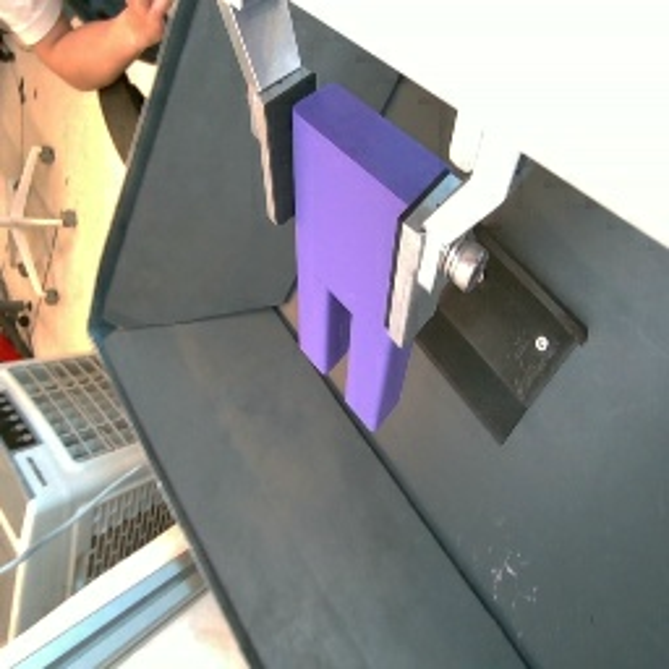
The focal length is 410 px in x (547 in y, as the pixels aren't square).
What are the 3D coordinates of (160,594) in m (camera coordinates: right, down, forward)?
(-0.187, 0.220, 0.456)

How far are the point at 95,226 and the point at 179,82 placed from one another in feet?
6.099

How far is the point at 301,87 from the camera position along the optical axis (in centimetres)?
13.3

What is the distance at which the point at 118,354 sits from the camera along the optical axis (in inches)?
20.98

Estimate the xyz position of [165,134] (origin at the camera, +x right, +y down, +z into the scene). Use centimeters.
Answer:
(-18.0, -16.8, 45.4)

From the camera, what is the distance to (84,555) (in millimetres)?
888

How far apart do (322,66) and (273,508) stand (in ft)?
1.199

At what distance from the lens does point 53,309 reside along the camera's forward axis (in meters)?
2.296

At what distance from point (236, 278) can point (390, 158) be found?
42.9cm

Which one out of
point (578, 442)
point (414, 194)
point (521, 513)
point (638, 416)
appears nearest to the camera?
point (414, 194)

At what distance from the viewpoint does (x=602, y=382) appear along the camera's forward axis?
1.191 feet

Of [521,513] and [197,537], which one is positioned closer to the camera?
[521,513]

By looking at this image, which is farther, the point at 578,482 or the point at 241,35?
the point at 578,482

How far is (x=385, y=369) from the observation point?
5.99 inches

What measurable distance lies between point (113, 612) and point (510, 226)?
494 millimetres

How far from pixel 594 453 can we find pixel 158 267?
50.3cm

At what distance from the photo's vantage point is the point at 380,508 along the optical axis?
458mm

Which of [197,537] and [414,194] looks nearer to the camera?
[414,194]

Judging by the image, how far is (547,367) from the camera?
1.247ft

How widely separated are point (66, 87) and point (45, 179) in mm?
425

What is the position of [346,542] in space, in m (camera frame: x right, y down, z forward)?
(0.021, 0.171, 0.445)

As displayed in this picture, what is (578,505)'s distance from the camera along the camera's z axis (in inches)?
14.92

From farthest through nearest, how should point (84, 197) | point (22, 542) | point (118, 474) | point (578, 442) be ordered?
point (84, 197) → point (118, 474) → point (22, 542) → point (578, 442)
